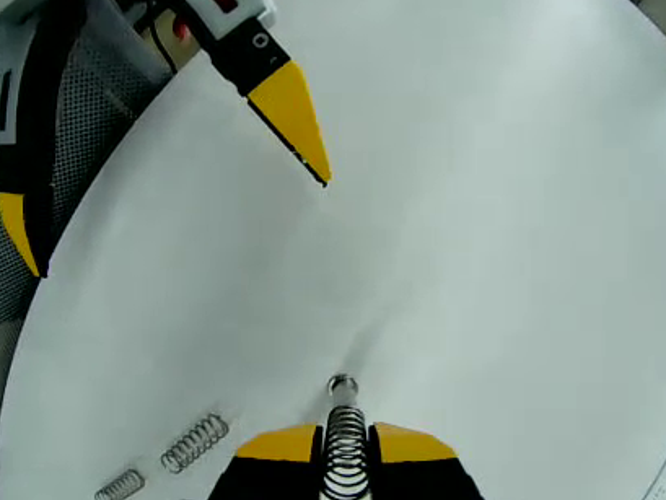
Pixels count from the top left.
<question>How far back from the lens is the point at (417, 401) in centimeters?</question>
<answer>about 18.3 centimeters</answer>
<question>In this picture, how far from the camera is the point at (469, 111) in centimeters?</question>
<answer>about 21.0 centimeters</answer>
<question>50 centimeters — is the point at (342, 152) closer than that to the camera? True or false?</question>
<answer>true</answer>
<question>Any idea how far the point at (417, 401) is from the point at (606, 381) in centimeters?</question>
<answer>about 15.6 centimeters</answer>
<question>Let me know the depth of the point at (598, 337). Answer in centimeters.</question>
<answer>about 18.8 centimeters</answer>
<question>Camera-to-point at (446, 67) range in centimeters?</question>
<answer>about 21.5 centimeters</answer>
